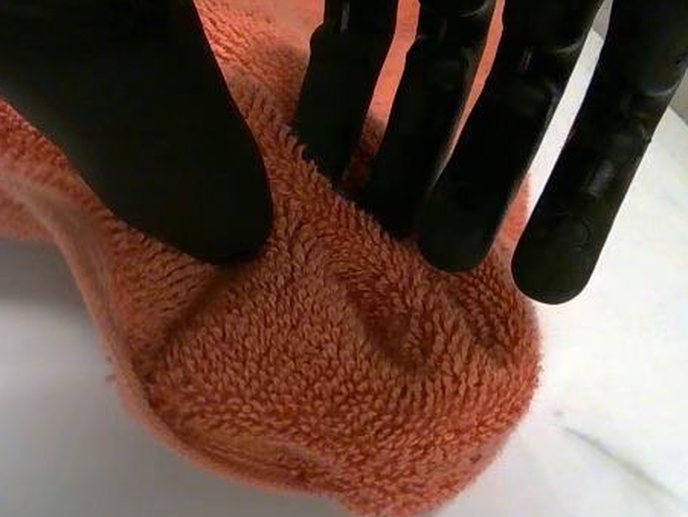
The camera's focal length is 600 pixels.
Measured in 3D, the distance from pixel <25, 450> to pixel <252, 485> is 0.045 m.
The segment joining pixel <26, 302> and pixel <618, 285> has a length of 0.247 m.
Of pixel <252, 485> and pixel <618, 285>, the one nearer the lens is pixel <252, 485>.
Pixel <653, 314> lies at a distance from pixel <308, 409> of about 0.216 m.
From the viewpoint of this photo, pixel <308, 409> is 0.127 m away.
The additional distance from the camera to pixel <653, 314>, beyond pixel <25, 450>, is 0.166 m.
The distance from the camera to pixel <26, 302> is 0.132 m.
